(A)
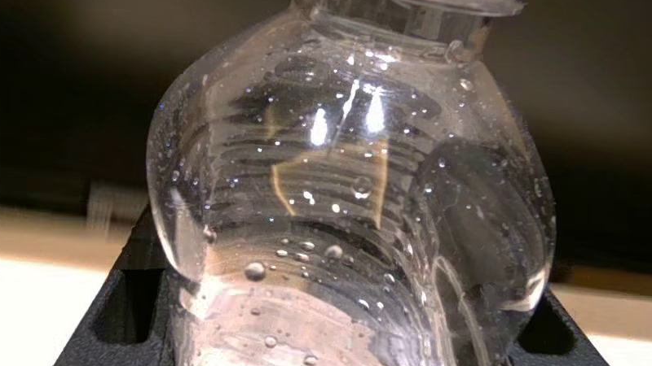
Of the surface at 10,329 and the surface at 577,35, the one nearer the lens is the surface at 10,329.
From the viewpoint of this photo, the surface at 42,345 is 19 cm away.
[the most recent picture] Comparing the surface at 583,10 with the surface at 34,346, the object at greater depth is the surface at 583,10.
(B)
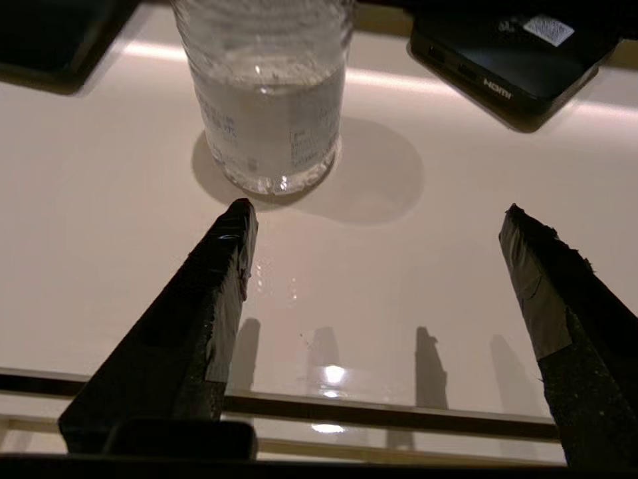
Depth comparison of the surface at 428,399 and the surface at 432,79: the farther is the surface at 432,79.
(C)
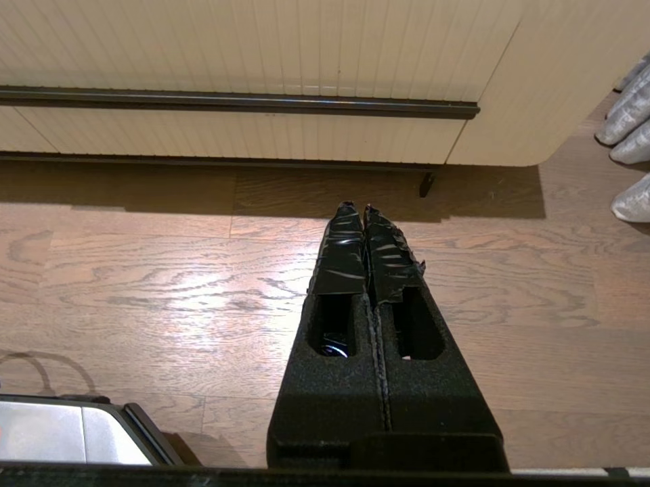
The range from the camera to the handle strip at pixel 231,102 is 53 cm.
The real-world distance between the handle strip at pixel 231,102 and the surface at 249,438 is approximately 48 cm.
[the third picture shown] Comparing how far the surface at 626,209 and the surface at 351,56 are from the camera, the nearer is the surface at 351,56.
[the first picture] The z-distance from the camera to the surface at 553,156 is 44 cm.
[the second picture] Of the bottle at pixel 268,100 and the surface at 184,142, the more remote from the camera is the surface at 184,142.
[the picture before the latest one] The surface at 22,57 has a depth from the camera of 25 cm.
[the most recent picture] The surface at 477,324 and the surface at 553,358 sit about 13 cm from each other.
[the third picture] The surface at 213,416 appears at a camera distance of 66 cm.
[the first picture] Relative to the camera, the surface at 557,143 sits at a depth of 43 cm.
